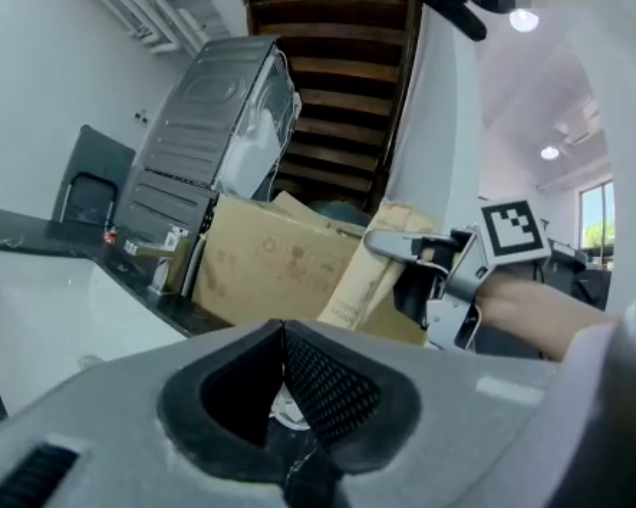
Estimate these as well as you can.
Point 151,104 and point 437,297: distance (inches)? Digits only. 118.2
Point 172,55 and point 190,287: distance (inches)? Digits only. 116.7
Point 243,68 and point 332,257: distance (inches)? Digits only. 38.9
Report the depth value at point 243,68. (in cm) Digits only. 73.5
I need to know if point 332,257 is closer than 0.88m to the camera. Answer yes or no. Yes
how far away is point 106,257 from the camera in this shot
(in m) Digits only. 0.434
